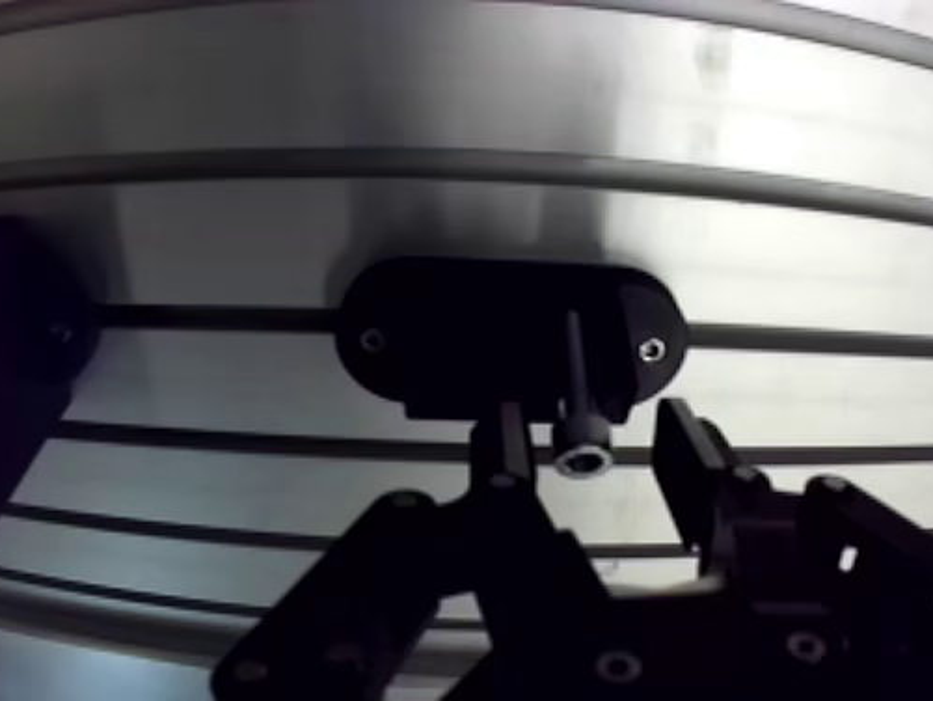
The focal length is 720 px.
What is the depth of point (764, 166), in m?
0.185
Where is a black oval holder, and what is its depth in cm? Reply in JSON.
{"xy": [444, 336], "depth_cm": 20.0}
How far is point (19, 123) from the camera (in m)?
0.177
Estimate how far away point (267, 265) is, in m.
0.204
